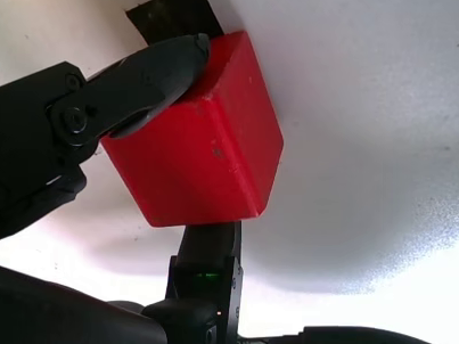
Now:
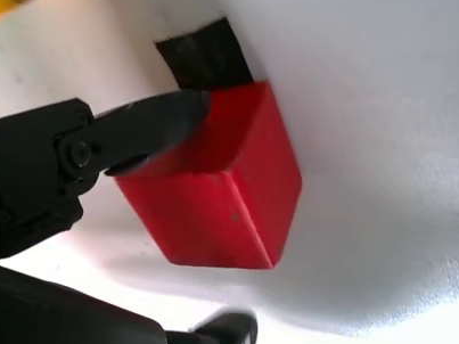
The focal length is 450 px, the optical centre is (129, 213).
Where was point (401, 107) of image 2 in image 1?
[371, 44]
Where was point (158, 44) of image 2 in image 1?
[129, 13]
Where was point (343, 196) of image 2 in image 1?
[326, 146]
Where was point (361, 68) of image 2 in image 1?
[328, 9]
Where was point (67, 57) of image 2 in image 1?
[42, 38]
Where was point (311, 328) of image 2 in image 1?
[312, 293]
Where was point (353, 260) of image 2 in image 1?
[344, 212]
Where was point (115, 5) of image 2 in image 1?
out of view
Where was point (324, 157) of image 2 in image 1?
[303, 108]
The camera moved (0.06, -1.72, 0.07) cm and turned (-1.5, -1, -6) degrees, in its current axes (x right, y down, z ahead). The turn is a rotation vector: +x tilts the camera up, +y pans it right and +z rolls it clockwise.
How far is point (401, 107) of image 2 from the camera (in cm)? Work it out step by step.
Same point in image 1: (371, 44)
Lens distortion: small
Corrected for the turn = (371, 44) rotated by (1.5, 1, 6) degrees = (401, 56)
Disparity in y = 56 - 107 = -51 px
Pixels from centre = 56 - 213 = -157 px
Depth = (focal length × move down - pixels from centre × move ahead) / disparity = (450 × (-1.72) - (-157) × 0.07) / (-51) = (-774 - (-10.99)) / (-51) = -763.01 / (-51) = 15.0 cm
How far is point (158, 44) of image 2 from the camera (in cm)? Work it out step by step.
Same point in image 1: (129, 13)
Lens distortion: small
Corrected for the turn = (129, 13) rotated by (1.5, 1, 6) degrees = (159, 0)
Disparity in y = 0 - 44 = -44 px
Pixels from centre = 0 - 213 = -213 px
Depth = (focal length × move down - pixels from centre × move ahead) / disparity = (450 × (-1.72) - (-213) × 0.07) / (-44) = (-774 - (-14.91)) / (-44) = -759.09 / (-44) = 17.3 cm
